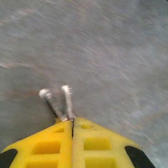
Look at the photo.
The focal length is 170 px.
To be level with the key at (67, 100), the gripper must still advance 1.8 cm.
The up/down offset of the key at (67, 100) from the tool axis, in the end effector's frame, is 0.4 cm up.
